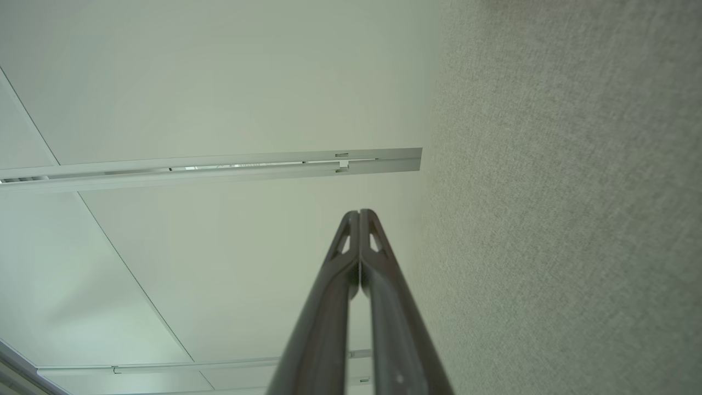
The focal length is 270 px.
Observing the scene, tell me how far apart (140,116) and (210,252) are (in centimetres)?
46.1

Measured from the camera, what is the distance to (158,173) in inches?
29.52

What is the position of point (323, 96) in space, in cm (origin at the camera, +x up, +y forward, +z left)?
(25.0, 65.9, 6.5)

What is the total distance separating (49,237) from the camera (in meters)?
0.829

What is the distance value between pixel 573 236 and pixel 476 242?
0.098m

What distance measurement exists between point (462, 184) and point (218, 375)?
1591mm

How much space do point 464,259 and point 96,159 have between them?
948 mm

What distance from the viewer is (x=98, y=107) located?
2.135 ft

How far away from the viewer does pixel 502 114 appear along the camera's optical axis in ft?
0.649

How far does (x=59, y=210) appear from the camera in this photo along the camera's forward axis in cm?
78.1

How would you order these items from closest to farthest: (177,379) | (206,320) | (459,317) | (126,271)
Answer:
(459,317), (126,271), (206,320), (177,379)

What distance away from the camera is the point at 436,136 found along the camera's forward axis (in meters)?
0.334

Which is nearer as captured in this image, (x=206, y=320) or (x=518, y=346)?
(x=518, y=346)

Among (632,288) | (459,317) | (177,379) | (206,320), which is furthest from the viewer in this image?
(177,379)

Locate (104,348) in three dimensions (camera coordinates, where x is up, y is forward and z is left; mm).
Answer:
(-659, 1148, 1084)

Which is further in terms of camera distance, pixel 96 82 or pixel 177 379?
pixel 177 379

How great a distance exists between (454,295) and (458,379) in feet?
0.297

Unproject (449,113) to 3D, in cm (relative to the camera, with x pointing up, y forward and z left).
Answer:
(9.1, 28.8, -10.7)

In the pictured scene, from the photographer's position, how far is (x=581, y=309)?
139 mm

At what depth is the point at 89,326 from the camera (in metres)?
1.066

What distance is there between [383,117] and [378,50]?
0.156 meters

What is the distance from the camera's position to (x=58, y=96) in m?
0.629

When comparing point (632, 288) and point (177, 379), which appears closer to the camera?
point (632, 288)
